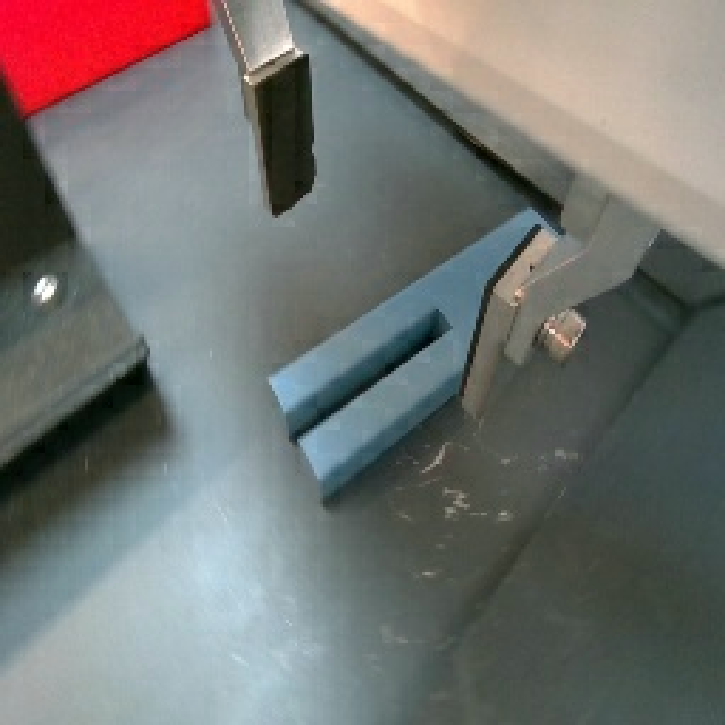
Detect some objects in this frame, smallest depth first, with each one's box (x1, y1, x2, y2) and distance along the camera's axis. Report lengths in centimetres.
- blue slotted block: [269, 210, 547, 498]; 18.7 cm
- black metal bracket: [0, 79, 147, 464]; 18.9 cm

